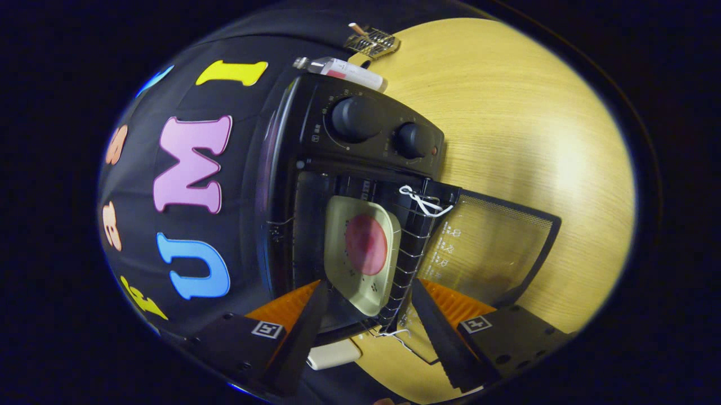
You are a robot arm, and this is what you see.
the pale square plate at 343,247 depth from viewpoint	246 mm
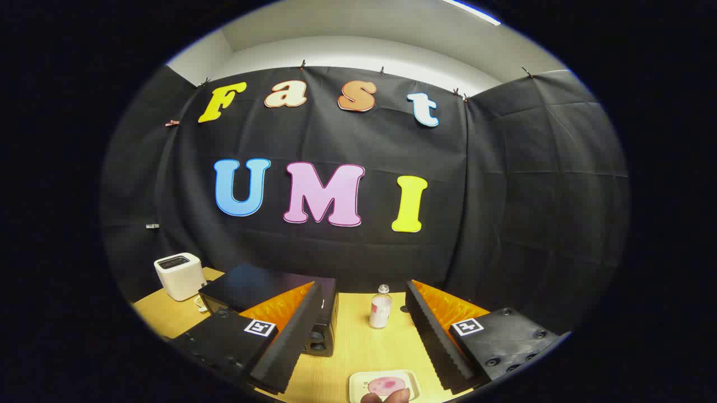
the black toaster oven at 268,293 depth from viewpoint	342 mm
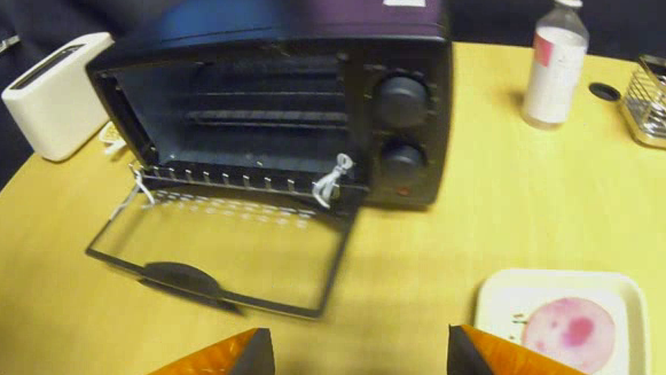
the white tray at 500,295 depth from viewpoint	269 mm
